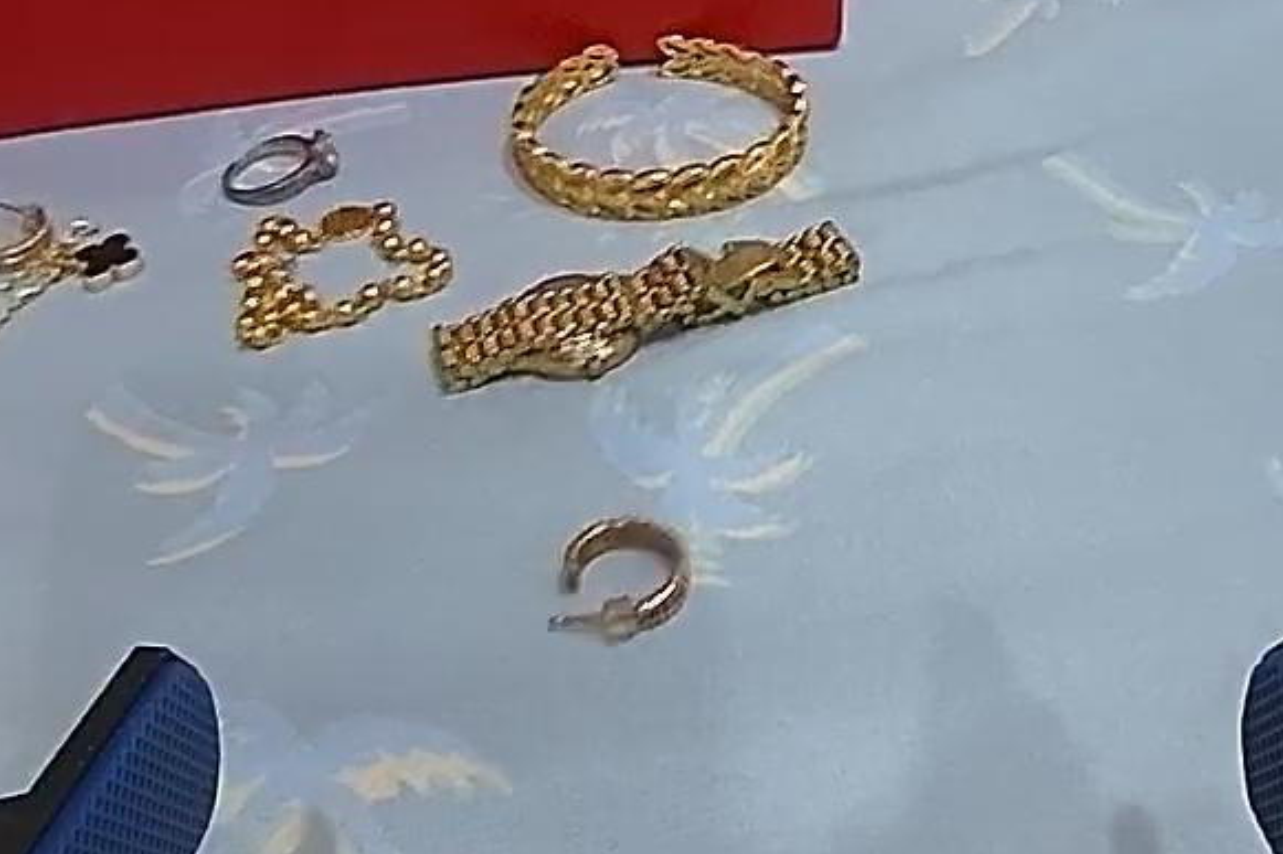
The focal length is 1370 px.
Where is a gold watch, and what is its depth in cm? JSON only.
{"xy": [650, 307], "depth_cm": 22.7}
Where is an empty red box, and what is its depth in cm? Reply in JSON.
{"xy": [374, 16], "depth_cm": 28.2}
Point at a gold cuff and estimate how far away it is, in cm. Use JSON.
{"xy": [654, 131], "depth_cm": 27.8}
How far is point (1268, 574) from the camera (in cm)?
18.2
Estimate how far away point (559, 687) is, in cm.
17.3
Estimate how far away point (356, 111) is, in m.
0.287
